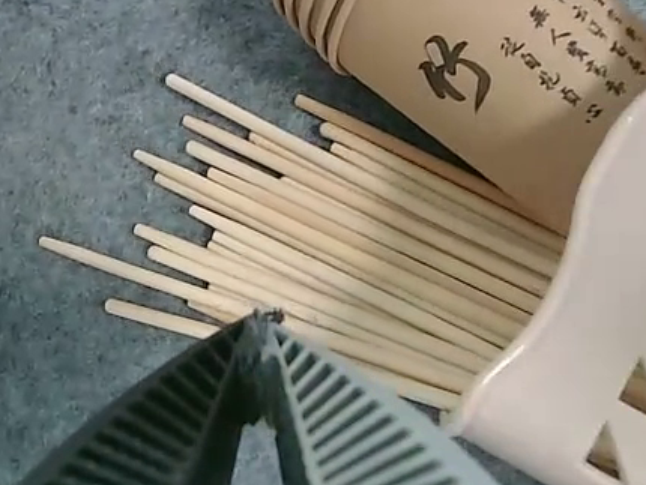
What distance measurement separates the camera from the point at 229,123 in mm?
261

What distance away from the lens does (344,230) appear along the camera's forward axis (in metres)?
0.241

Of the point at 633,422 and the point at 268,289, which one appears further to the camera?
the point at 268,289

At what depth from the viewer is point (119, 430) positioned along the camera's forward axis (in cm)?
9.8

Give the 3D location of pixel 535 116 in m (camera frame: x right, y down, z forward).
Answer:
(0.058, -0.034, 0.189)

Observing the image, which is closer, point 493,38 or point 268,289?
point 493,38

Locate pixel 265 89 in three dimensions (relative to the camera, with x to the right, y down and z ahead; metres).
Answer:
(-0.023, -0.060, 0.263)

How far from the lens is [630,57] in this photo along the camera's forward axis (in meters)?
0.187

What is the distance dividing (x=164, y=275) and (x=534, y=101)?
0.144m

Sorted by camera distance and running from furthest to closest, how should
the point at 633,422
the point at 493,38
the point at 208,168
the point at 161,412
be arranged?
the point at 208,168
the point at 493,38
the point at 633,422
the point at 161,412

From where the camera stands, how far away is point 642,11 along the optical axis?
24.0cm

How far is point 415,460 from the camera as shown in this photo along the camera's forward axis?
9.2cm

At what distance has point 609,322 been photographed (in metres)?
0.154

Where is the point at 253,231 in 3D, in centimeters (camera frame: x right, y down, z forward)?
(-2.6, -0.4, 24.7)

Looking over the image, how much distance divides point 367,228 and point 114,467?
0.523 ft

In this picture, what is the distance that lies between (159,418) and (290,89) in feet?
0.593

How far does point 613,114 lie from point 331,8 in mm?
82

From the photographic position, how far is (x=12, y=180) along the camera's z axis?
276 mm

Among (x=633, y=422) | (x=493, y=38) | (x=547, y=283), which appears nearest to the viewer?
(x=633, y=422)

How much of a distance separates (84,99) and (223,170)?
2.83 inches

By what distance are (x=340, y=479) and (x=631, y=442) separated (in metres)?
0.089

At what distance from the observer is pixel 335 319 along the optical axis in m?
0.236

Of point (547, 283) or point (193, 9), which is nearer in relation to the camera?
point (547, 283)
